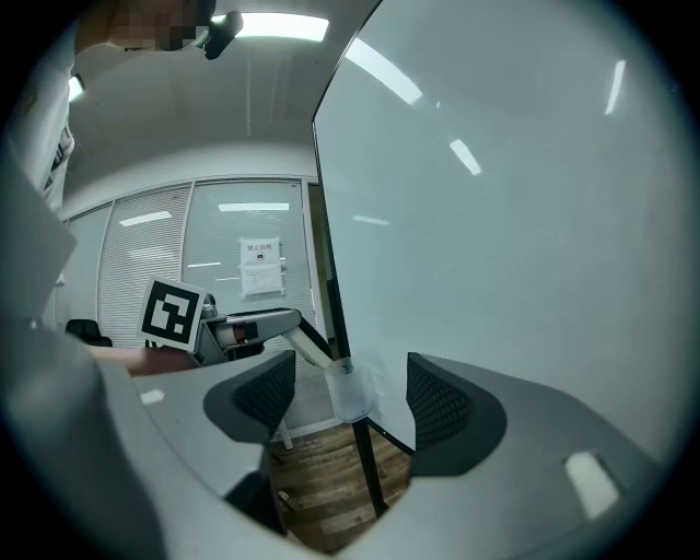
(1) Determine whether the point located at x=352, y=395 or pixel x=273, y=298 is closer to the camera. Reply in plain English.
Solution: The point located at x=352, y=395, it seems.
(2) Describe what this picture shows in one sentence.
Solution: A fisheye view from a gripper shows its two dark textured fingers in front of a large glossy whiteboard-like panel, with another device bearing a black-and-white square marker, a person at the left, and windows with blinds behind.
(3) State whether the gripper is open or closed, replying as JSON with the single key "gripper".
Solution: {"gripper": "open"}
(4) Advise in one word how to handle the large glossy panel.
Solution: Carefully
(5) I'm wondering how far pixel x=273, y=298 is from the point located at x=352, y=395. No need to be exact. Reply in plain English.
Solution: About 116cm.
